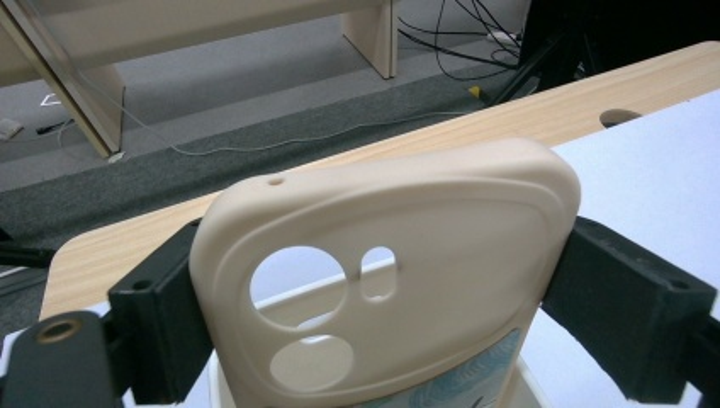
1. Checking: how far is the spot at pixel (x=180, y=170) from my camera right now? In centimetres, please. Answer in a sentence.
Along the camera's viewing axis, the spot at pixel (x=180, y=170) is 134.1 cm out.
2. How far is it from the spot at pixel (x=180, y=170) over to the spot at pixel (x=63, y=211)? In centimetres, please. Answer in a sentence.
A straight line from the spot at pixel (x=180, y=170) to the spot at pixel (x=63, y=211) would be 38.9 cm long.
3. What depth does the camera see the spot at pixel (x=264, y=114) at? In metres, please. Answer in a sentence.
The z-distance from the camera to the spot at pixel (x=264, y=114) is 1.548 m.
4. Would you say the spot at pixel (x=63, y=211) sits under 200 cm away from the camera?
Yep
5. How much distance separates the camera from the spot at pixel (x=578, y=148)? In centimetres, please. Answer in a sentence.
The range from the camera to the spot at pixel (x=578, y=148) is 32.9 cm.
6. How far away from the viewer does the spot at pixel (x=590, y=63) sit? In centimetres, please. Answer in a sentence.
The depth of the spot at pixel (x=590, y=63) is 122.8 cm.
